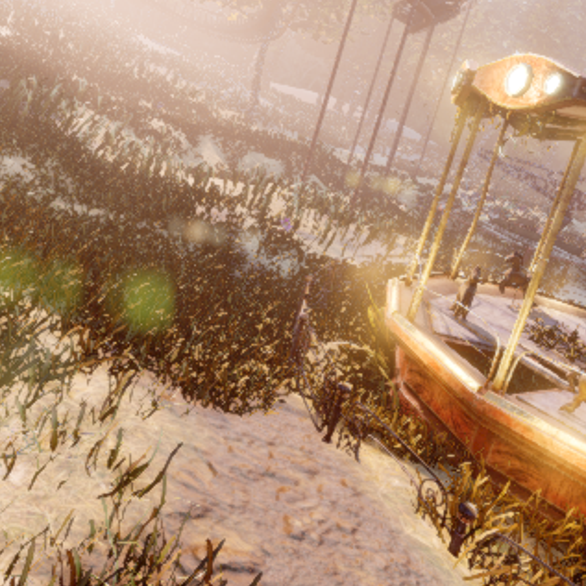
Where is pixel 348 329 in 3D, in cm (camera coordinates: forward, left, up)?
(1219, -113, -66)

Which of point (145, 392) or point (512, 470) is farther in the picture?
point (512, 470)

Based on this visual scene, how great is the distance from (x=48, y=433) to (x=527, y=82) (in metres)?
5.89

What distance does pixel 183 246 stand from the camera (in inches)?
464

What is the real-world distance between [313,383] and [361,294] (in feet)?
16.4

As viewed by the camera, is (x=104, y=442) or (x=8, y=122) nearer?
(x=104, y=442)

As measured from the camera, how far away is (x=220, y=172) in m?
23.2

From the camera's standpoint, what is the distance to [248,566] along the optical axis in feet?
13.9

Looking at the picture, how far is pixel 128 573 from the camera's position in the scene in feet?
11.9

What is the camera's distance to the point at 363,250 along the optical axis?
18.2 meters

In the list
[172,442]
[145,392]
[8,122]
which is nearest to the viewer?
[172,442]

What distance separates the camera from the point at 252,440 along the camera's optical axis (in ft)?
20.3

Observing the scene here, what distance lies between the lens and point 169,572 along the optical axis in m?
3.89

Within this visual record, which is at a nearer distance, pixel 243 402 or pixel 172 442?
pixel 172 442

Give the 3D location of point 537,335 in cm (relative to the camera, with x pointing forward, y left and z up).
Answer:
(949, -388, -61)

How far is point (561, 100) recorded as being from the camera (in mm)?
6006

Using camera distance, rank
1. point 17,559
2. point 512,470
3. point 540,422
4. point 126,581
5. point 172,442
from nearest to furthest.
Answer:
point 17,559, point 126,581, point 172,442, point 540,422, point 512,470

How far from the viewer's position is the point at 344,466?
6.44 m

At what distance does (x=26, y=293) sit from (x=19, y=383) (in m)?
1.97

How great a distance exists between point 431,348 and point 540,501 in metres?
2.04

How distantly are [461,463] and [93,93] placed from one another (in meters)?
23.5

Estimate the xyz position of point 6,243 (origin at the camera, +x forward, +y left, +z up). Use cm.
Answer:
(709, 339, 64)

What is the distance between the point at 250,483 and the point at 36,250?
3757 mm
